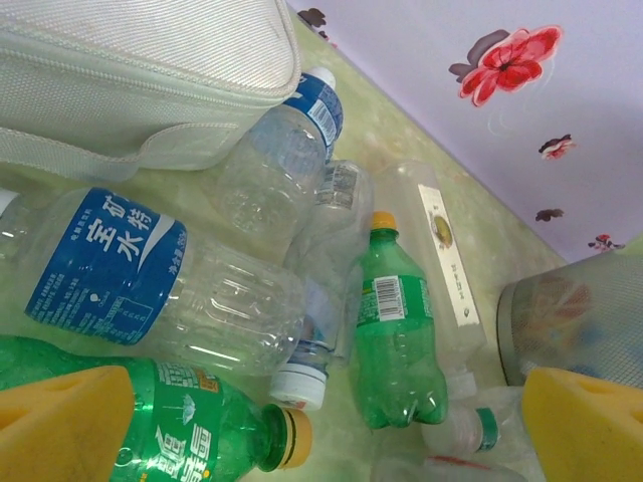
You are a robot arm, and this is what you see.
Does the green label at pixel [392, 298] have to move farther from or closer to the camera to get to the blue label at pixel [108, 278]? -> closer
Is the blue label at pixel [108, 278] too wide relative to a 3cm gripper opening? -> yes
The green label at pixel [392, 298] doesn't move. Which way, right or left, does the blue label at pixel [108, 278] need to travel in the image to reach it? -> right
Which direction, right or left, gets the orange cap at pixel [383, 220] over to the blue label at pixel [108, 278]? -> left
